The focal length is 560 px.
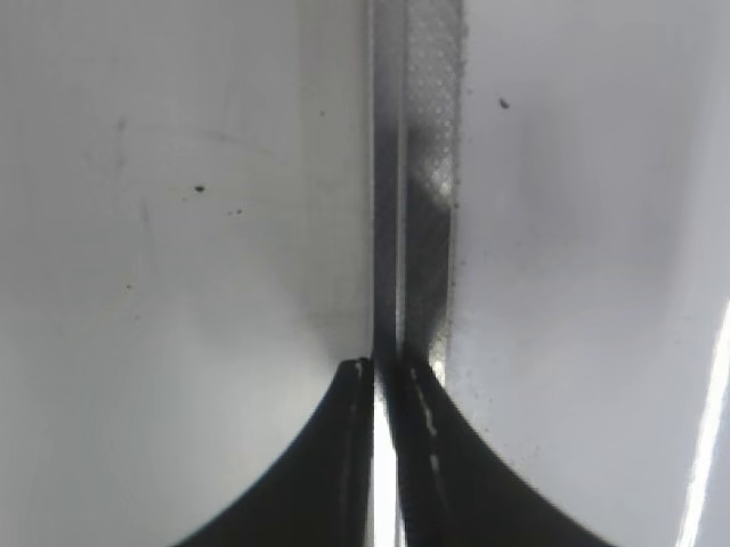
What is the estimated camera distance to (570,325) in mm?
114

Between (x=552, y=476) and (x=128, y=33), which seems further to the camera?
(x=552, y=476)

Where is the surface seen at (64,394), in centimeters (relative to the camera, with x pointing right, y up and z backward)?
(-6.3, -2.9, -11.9)

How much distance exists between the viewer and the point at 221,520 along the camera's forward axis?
66mm

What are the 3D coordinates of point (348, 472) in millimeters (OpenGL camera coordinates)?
(-2, -30, -77)

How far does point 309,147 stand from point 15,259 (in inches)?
2.41

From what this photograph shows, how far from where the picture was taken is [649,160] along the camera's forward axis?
0.104 meters

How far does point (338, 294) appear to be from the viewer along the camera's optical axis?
0.114m

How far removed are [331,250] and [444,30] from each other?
45 mm

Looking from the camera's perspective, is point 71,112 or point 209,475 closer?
point 71,112

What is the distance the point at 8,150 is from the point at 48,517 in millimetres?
83

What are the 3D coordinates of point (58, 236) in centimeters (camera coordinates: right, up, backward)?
(-5.9, 0.4, -10.9)

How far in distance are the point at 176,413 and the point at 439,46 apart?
9.1 cm

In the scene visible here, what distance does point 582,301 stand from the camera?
11.3 centimetres

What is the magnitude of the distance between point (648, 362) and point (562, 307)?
24 millimetres

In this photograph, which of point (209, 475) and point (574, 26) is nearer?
point (574, 26)

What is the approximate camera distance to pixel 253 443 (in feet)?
0.410

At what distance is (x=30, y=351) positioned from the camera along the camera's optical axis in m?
0.116

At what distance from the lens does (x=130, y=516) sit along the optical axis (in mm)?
130

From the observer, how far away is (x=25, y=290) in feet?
0.366

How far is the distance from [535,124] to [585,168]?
0.042 feet
